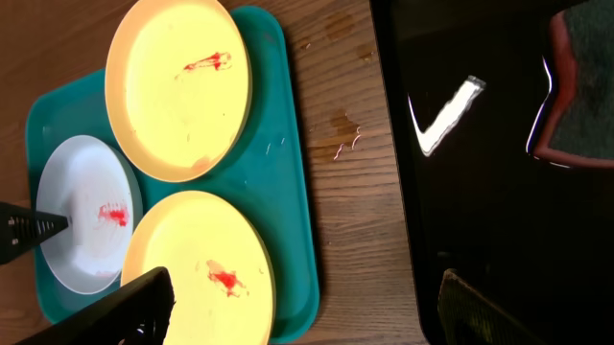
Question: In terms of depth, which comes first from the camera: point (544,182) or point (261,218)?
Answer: point (544,182)

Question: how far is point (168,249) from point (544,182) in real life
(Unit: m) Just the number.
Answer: 0.330

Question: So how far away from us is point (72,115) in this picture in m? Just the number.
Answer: 0.410

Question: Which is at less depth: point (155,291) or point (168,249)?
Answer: point (155,291)

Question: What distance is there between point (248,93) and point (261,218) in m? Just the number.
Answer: 0.112

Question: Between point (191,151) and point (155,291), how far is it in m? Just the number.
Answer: 0.247

